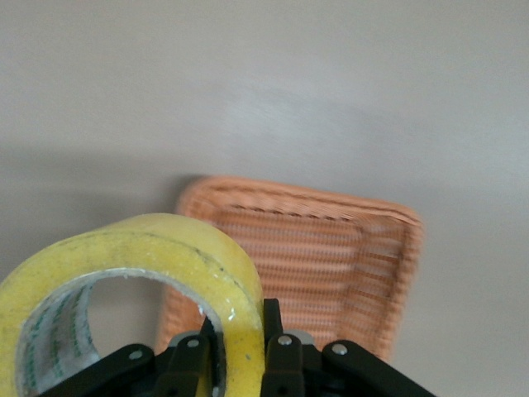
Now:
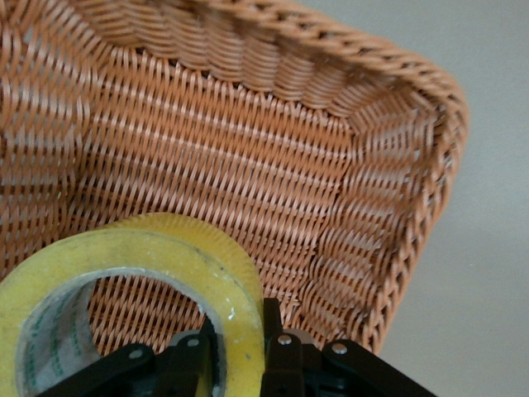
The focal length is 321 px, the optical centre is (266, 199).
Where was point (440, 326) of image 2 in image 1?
[420, 321]
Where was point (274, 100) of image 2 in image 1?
[312, 215]
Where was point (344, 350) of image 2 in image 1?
on the gripper
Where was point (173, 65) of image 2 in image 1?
[252, 206]
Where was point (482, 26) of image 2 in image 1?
[423, 146]
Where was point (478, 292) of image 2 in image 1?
[440, 296]
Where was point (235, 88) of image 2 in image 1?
[289, 212]
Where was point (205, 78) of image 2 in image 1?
[271, 210]
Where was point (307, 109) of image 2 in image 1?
[331, 215]
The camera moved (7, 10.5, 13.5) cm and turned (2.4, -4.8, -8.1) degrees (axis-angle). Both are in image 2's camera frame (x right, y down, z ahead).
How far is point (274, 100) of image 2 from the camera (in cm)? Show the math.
Same point in image 1: (312, 215)
Lens distortion: small
Without the rotation = (312, 215) rotated by (-2.4, 4.8, 8.1) degrees = (336, 237)
Shift in y = 237 − 100 = 137 px
Pixels from centre = 237 − 199 = 38 px
Depth = (focal length × move down − pixels from centre × move ahead) ÷ shift = (321 × 10.5 − 38 × 13.5) ÷ 137 = (3370.5 − 513) ÷ 137 = 2857.5 ÷ 137 = 20.9 cm
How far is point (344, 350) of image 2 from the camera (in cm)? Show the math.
Same point in image 1: it moves with the camera, so can't triangulate
Estimated depth ≈ 10.8 cm
